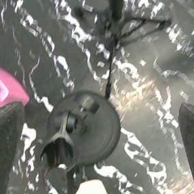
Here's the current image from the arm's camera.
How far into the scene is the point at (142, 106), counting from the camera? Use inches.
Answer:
roughly 16.8 in
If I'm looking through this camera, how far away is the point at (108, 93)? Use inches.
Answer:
roughly 17.0 in
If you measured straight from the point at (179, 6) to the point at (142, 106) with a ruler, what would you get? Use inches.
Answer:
roughly 7.4 in
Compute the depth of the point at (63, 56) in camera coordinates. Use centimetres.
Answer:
roughly 45.0 cm
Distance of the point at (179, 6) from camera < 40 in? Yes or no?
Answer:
yes
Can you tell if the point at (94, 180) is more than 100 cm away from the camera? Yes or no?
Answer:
no
